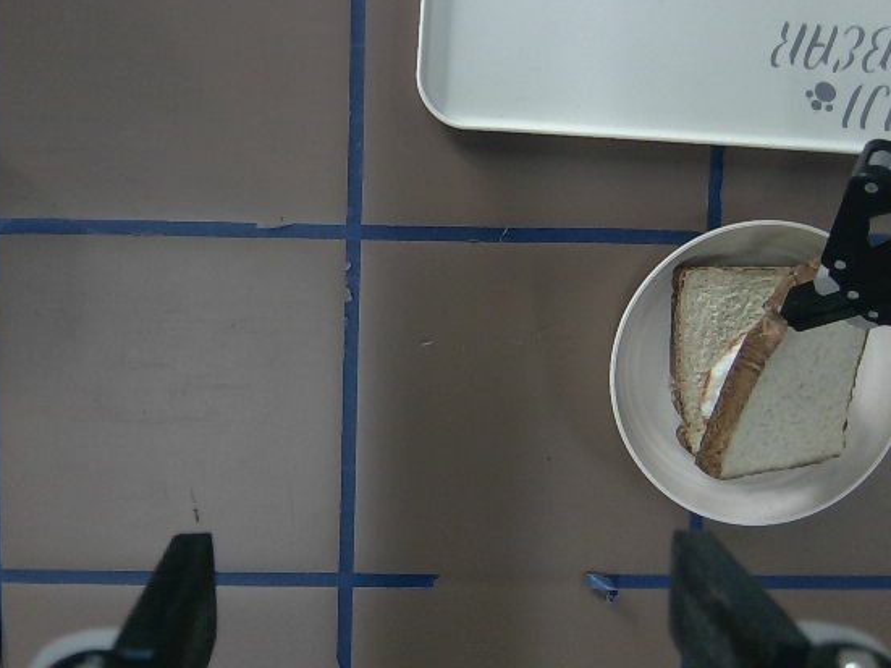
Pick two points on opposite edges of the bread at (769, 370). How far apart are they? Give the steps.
Actual span ≈ 12.7 cm
Opposite edges: (767, 268), (772, 469)
Span in pixels = √((772 - 767)² + (469 - 268)²) = 201 px
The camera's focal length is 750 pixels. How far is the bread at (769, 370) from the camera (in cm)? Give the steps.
Depth = focal length · actual span / span in pixels = 750 · 12.7 / 201 = 47.4 cm
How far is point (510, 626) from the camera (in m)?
0.517
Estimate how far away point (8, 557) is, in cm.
50.7
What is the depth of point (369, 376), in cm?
50.3
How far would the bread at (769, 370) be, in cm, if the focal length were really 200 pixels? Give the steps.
Depth = focal length · actual span / span in pixels = 200 · 12.7 / 201 = 12.6 cm
